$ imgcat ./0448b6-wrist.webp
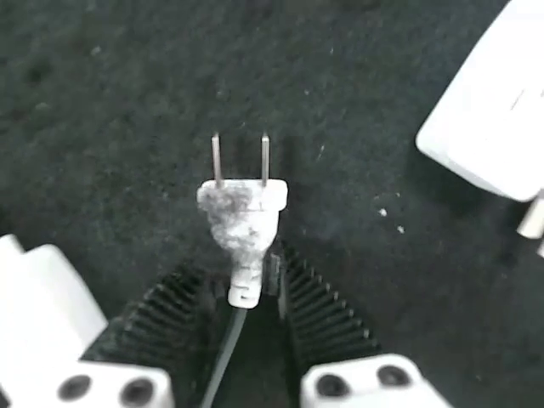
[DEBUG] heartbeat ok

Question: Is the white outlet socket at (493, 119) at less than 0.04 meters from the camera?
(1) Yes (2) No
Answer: (2) No

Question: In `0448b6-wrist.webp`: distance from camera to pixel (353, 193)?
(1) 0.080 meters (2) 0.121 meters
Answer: (2) 0.121 meters

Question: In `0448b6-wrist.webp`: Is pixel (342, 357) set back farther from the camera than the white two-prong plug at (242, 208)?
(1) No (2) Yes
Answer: (1) No

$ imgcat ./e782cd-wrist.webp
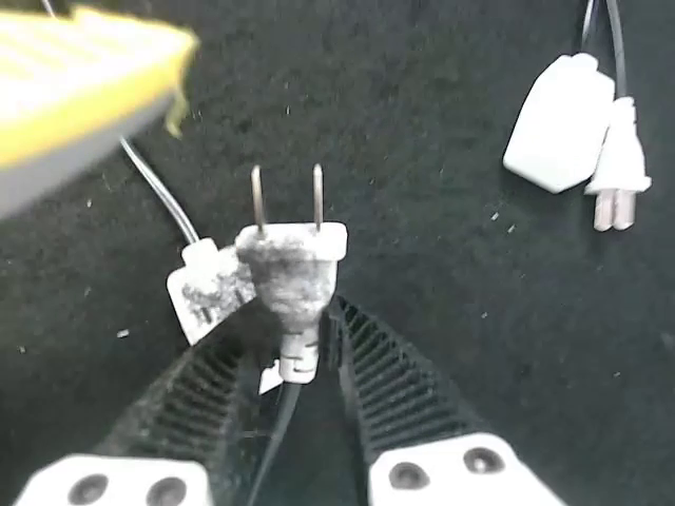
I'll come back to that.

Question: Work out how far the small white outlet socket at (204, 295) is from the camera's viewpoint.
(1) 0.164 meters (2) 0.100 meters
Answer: (1) 0.164 meters

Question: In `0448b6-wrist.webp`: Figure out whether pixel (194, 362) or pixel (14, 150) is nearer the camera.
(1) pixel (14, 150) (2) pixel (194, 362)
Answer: (2) pixel (194, 362)

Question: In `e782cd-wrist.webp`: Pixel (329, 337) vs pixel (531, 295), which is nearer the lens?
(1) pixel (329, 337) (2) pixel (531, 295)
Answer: (1) pixel (329, 337)

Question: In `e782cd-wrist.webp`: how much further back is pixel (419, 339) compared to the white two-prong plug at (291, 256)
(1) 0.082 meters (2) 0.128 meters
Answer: (1) 0.082 meters

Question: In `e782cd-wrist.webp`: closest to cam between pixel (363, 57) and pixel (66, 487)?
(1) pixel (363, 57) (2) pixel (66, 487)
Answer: (2) pixel (66, 487)

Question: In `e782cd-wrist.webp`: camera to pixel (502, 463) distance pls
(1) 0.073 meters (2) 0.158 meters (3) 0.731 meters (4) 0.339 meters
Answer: (1) 0.073 meters

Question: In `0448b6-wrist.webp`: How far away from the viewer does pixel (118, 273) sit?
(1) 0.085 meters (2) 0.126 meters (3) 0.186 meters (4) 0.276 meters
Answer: (2) 0.126 meters

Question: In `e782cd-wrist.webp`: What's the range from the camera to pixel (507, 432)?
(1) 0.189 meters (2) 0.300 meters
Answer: (1) 0.189 meters

